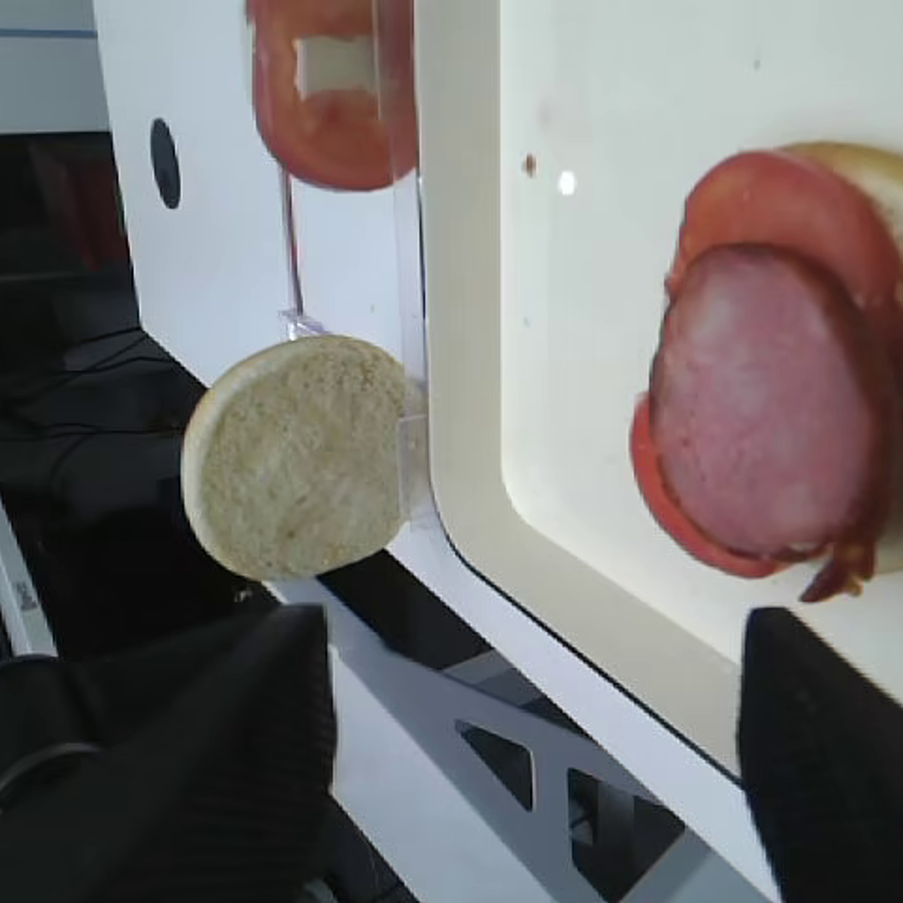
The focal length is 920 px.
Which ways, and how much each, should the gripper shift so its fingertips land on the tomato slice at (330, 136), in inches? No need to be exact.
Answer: Left: 2 inches / up: 2 inches / forward: 8 inches
